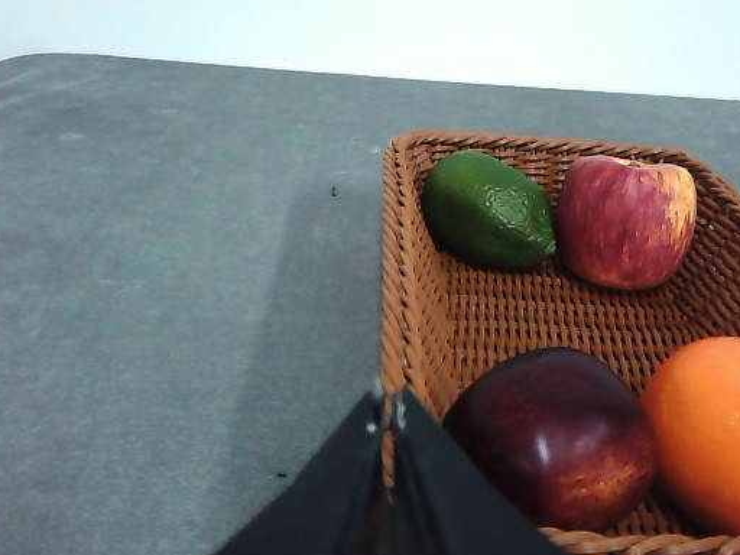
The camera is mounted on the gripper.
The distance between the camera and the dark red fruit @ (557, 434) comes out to 0.199 meters.
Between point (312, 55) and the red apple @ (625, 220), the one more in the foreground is the red apple @ (625, 220).
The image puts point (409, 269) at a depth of 0.272 meters.
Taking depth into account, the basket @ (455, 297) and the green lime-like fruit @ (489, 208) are 0.050 meters apart.
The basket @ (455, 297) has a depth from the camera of 0.349 meters.
